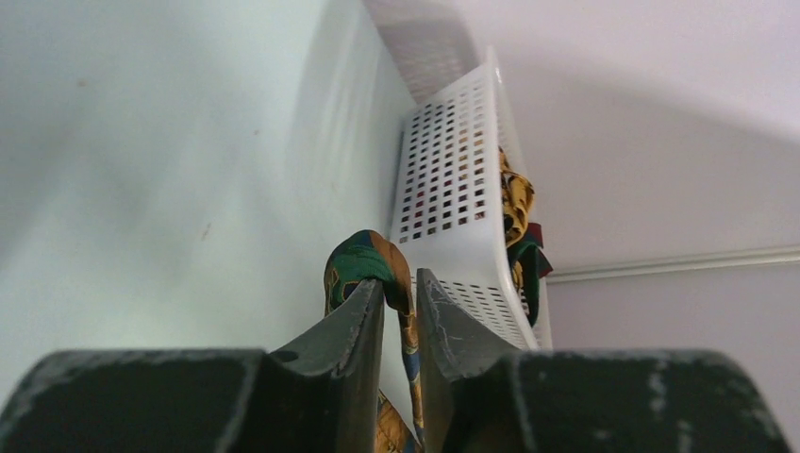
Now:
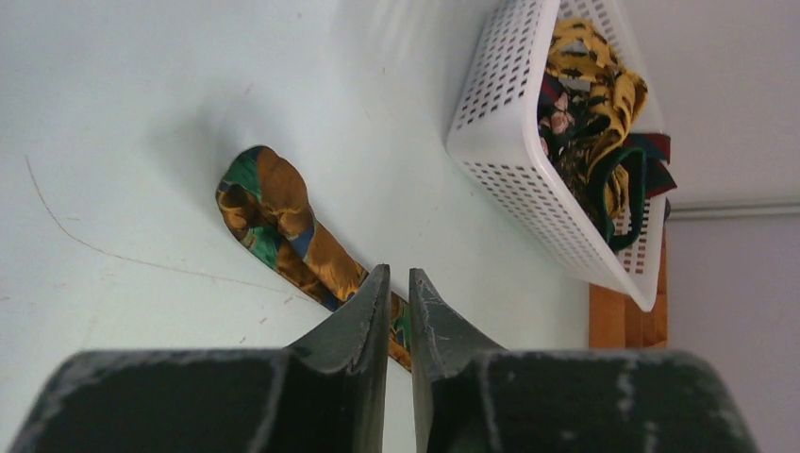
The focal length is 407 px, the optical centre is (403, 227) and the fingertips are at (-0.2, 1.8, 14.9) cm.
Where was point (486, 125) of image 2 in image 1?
[442, 243]
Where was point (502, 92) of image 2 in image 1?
[452, 210]
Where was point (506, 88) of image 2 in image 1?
[456, 205]
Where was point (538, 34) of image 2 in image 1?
[488, 159]
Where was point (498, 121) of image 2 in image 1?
[458, 240]
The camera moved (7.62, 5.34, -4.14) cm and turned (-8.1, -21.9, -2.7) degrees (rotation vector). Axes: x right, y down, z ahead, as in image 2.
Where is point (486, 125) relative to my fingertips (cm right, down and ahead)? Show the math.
In image 1: (442, 243)
Lens distortion: small
With the camera's turn undone = (442, 243) rotated by (8.1, 21.9, 2.7) degrees = (615, 189)
Parallax in x = 615 - 486 = 129 px
Pixels from centre = 615 - 403 = 212 px
Depth = (focal length × move right - pixels from centre × move ahead) / parallax = (407 × 7.62 - 212 × (-4.14)) / 129 = (3101.34 - (-877.68)) / 129 = 3979.02 / 129 = 30.8 cm
Right of the camera = (x - centre x) × depth / focal length = (486 - 403) × 30.8 / 407 = 6.3 cm
Down from the camera = (y - centre y) × depth / focal length = (125 - 227) × 30.8 / 407 = -7.7 cm
Offset = (right, down, depth) - fingertips = (6.3, -7.7, 30.8) - (-0.2, 1.8, 14.9) = (6.5, -9.5, 15.9) cm
If I closed now, would that point be between the fingertips? no
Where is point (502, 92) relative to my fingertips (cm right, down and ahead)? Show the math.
In image 1: (452, 210)
Lens distortion: small
With the camera's turn undone = (452, 210) rotated by (8.1, 21.9, 2.7) degrees = (632, 151)
Parallax in x = 632 - 502 = 130 px
Pixels from centre = 632 - 403 = 229 px
Depth = (focal length × move right - pixels from centre × move ahead) / parallax = (407 × 7.62 - 229 × (-4.14)) / 130 = (3101.34 - (-948.06)) / 130 = 4049.4 / 130 = 31.1 cm
Right of the camera = (x - centre x) × depth / focal length = (502 - 403) × 31.1 / 407 = 7.6 cm
Down from the camera = (y - centre y) × depth / focal length = (92 - 227) × 31.1 / 407 = -10.3 cm
Offset = (right, down, depth) - fingertips = (7.6, -10.3, 31.1) - (-0.2, 1.8, 14.9) = (7.8, -12.1, 16.2) cm
If I closed now, would that point be between the fingertips? no
